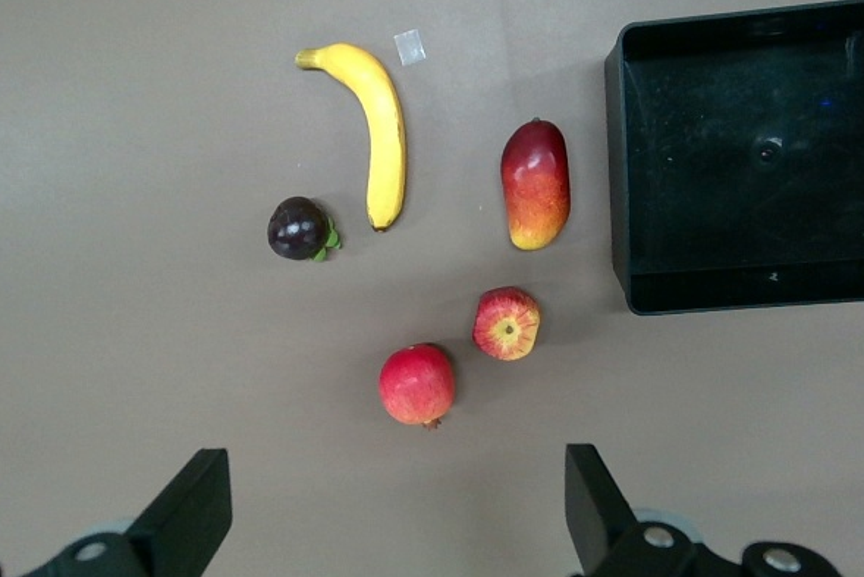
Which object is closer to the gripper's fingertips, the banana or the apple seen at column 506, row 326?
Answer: apple
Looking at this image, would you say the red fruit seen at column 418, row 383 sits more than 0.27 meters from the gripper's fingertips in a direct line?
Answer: Yes.
